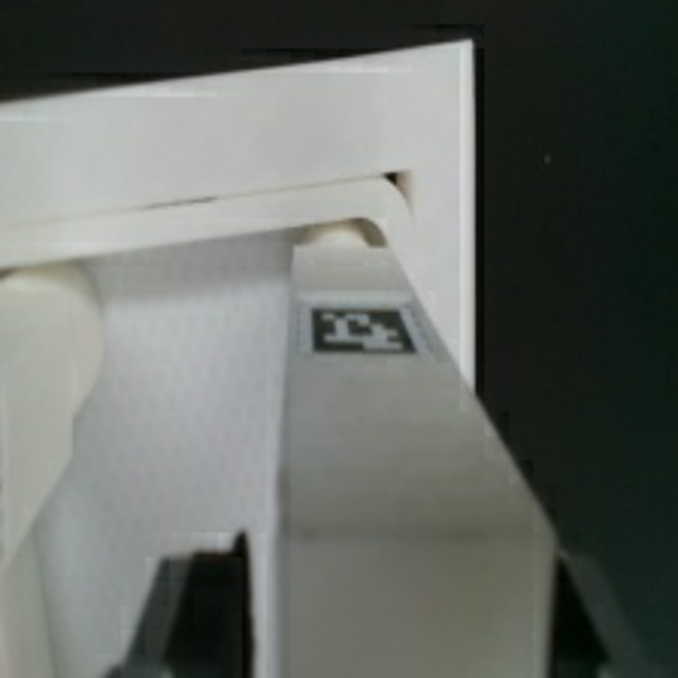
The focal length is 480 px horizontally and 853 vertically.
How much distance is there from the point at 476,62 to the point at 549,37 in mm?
28

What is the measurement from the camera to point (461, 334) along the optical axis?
0.546 ft

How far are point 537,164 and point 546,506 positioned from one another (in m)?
0.085

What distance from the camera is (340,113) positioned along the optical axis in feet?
0.497

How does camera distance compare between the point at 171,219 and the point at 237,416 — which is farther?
the point at 237,416

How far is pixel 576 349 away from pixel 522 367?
0.078ft

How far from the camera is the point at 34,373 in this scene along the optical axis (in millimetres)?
133

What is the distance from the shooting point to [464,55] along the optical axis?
153 mm

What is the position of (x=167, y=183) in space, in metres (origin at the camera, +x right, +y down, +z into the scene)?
(-0.055, -0.026, 0.149)

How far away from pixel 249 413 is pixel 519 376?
112mm

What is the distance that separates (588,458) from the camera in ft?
0.691

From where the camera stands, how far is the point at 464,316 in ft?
0.543

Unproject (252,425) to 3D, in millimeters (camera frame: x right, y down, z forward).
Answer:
(-37, 21, 192)

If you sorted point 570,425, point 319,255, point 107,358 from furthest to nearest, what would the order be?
point 570,425 > point 107,358 > point 319,255

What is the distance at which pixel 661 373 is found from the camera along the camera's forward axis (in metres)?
0.208

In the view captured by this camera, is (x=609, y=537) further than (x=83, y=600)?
Yes

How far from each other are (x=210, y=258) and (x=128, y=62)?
0.047 meters

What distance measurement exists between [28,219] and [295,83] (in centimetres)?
8.5

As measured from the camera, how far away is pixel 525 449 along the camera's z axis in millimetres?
207

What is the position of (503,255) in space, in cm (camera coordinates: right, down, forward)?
(6.4, -1.8, 19.3)

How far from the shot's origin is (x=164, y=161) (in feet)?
0.486

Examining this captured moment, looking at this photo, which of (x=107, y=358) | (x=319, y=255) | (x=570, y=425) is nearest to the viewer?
(x=319, y=255)

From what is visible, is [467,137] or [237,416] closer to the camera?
[467,137]
